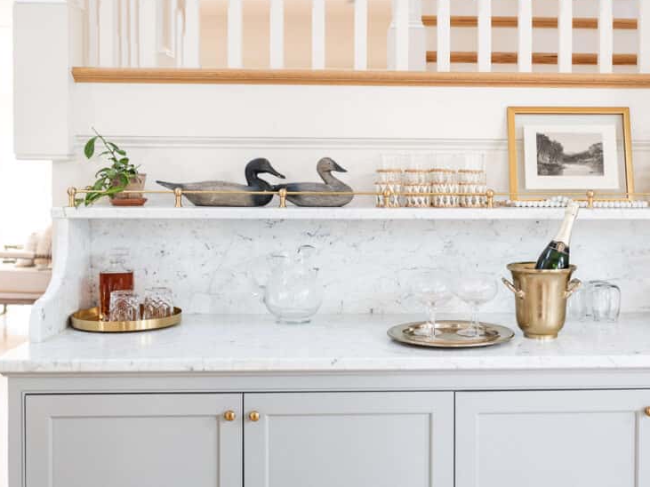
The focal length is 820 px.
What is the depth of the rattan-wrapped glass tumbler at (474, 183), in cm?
262.7
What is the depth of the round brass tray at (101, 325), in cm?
248.2
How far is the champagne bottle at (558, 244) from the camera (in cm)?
247.1
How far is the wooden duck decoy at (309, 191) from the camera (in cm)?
258.0
